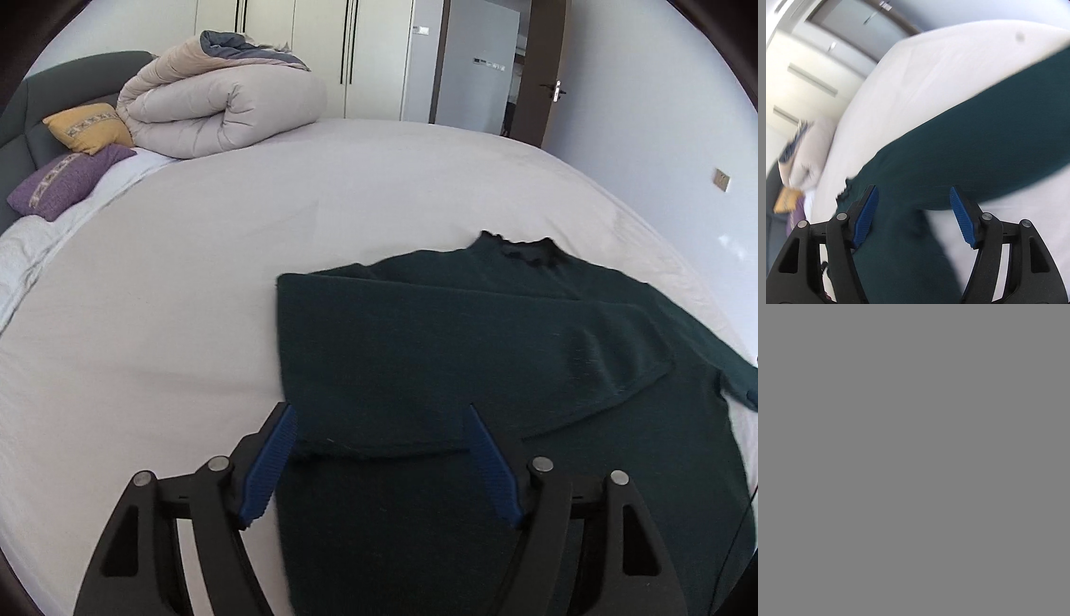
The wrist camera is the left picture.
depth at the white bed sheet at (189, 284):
228 mm.
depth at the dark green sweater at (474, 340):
192 mm.
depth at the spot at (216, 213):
330 mm.
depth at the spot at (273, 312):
210 mm.
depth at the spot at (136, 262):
255 mm.
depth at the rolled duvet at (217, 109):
549 mm.
